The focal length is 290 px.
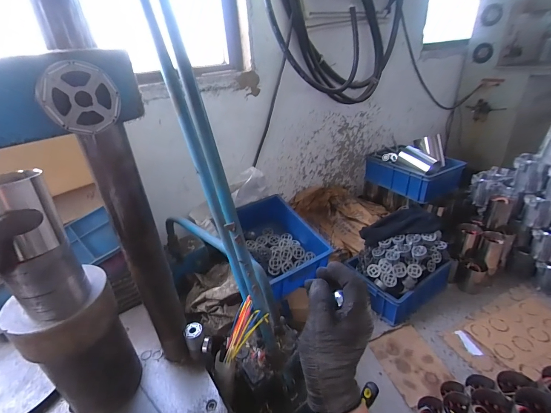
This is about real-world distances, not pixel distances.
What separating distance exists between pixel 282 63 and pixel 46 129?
3.444 feet

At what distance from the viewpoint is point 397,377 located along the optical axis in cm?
101.8

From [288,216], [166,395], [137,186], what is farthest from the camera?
[288,216]

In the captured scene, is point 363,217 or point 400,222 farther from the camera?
point 363,217

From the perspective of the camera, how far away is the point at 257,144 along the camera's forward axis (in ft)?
4.27

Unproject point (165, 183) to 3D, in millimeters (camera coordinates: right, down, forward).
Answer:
(-426, -90, 1140)

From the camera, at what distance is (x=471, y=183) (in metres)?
1.54

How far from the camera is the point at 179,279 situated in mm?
1058

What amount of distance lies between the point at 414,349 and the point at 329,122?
43.24 inches

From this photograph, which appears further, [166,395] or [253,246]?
[253,246]

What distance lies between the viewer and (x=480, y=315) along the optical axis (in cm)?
125.1

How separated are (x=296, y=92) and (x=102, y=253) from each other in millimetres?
1008

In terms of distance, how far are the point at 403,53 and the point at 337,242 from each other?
46.21 inches

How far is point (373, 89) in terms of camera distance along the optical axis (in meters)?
1.53

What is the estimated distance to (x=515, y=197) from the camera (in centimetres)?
132.9

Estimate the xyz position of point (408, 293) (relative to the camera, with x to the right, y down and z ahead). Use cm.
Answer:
(52.9, 34.8, 116.6)

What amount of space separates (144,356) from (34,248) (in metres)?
0.38

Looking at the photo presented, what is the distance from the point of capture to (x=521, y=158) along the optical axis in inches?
53.56

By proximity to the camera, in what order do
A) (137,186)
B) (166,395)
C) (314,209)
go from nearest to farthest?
(137,186), (166,395), (314,209)

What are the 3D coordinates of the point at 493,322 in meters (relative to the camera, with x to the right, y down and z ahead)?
(0.896, 0.476, 1.208)

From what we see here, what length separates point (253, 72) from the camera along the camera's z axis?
1170 mm

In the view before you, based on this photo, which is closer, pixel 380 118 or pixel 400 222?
pixel 400 222

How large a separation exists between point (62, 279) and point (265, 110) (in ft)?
3.34
